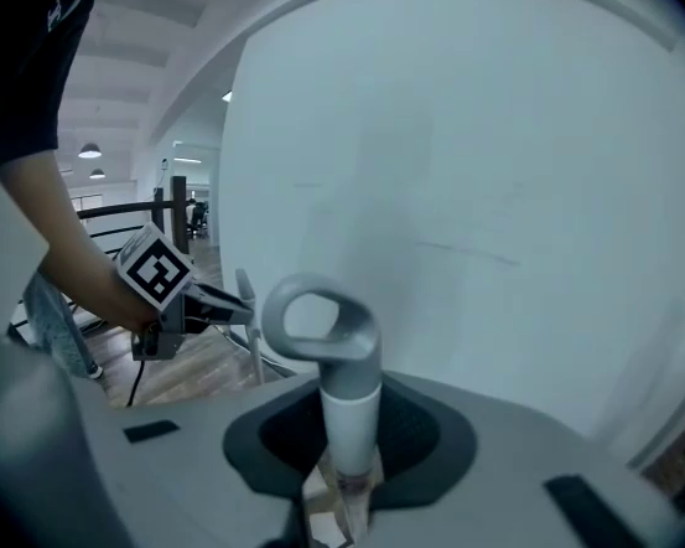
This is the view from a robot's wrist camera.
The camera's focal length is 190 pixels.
Q: what is distance of point (310, 331) to the camera
Give it in centimetres. Roughly is fine.
A: 86cm or so.
Q: Estimate depth: point (335, 169). Give it in centimetres. Roughly is fine.
A: Looks like 61cm.
Q: In three-dimensional space, how far apart are point (395, 330) and point (484, 300)? Give it in centimetres. Roughly is fine.
A: I get 31cm.
Q: What depth would a depth sensor at the camera report for point (488, 205)? Give it in centimetres. Roughly is fine.
A: 41cm from the camera.
Q: Checking: how far is point (395, 330) from my camera right now? Give it in centimetres. Roughly is fine.
A: 63cm or so.
Q: What's the distance from my viewpoint to point (484, 300)? Give it in centimetres. Roughly is fine.
A: Somewhere near 47cm.
